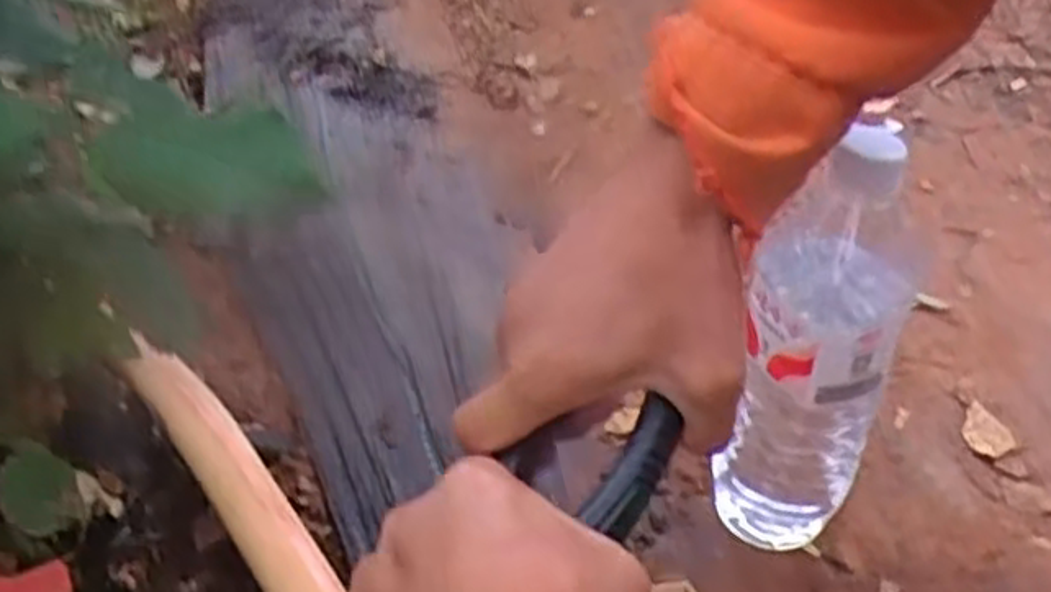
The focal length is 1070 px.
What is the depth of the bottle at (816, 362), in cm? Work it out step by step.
Edge pixels: (890, 120), (747, 544)
Real size ≈ 21.1 cm
Size in pixels = sqrt((890 - 747)^2 + (544 - 120)^2) = 447 px
Depth = focal length * real size / size in pixels = 1070 * 21.1 / 447 = 50.5 cm
